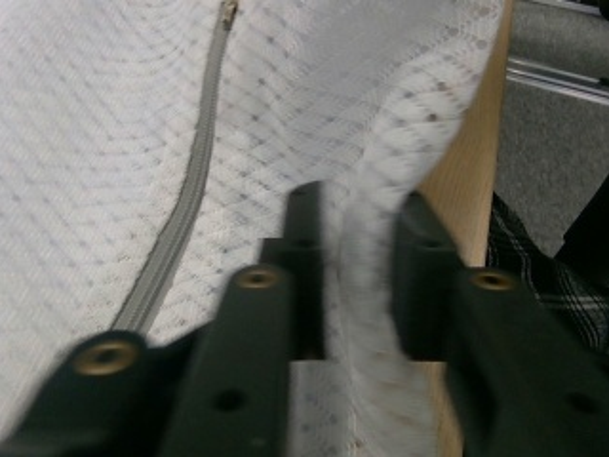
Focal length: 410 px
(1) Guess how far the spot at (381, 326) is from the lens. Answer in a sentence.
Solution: It's 9.4 centimetres away.
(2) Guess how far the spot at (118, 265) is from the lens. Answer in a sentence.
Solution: It's 12.6 centimetres away.
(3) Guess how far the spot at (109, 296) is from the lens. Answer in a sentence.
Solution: It's 12.1 centimetres away.
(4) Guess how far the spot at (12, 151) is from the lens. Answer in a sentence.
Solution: It's 13.9 centimetres away.
